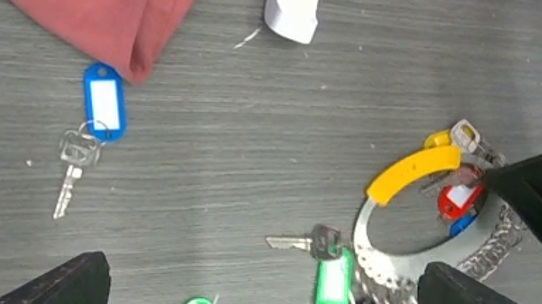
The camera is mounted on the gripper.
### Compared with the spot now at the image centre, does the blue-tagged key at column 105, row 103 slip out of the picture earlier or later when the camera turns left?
later

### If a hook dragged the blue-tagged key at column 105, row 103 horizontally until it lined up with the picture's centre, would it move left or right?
right

